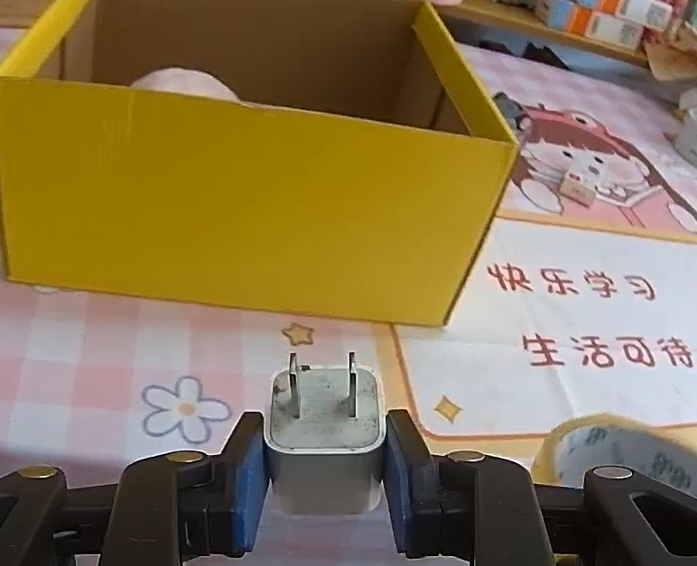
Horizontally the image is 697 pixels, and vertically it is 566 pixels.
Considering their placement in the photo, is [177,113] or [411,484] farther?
[177,113]

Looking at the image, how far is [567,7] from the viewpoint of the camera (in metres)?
0.78

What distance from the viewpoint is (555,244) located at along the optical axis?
0.47 m

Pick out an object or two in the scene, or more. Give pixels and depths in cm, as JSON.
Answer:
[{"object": "small white plastic plug charger", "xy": [326, 433], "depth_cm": 12.8}, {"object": "big yellow cardboard box", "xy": [238, 202], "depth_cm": 29.7}]

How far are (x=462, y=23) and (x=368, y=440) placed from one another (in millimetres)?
766

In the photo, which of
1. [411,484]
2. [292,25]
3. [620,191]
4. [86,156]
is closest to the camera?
[411,484]

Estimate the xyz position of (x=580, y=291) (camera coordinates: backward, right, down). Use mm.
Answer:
(-430, 154, 6)

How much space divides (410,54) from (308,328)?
0.23m

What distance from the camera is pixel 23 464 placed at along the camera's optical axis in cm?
25.3

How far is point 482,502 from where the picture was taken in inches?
3.46

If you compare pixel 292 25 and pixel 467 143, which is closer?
pixel 467 143

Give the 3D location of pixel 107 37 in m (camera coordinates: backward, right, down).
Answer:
(-0.437, -0.171, -0.175)

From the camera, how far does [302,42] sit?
456mm

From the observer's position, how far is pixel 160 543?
7.5cm

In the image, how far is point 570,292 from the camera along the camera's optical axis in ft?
1.39

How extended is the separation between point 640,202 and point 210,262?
40.8cm

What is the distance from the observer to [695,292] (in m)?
0.47

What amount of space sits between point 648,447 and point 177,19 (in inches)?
15.54
